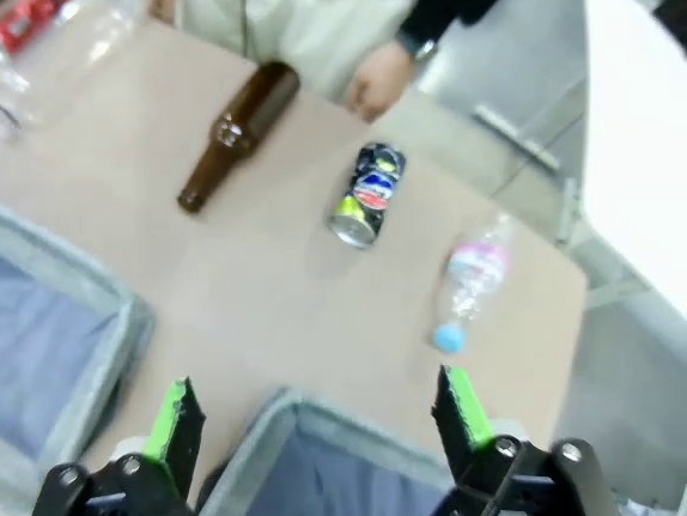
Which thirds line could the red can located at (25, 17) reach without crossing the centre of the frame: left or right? Left
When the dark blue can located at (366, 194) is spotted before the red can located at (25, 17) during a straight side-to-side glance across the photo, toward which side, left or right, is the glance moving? Left
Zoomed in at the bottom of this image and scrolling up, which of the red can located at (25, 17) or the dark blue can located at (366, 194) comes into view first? The dark blue can
